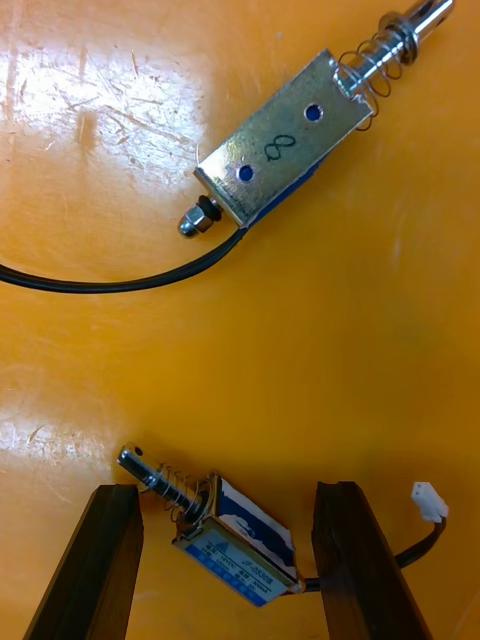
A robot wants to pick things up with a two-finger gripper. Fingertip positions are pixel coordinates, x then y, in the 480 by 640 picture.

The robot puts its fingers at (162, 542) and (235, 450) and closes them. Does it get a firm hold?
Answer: Yes

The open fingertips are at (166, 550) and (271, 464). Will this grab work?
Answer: Yes

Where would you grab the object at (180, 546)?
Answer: [[171, 551], [264, 463]]

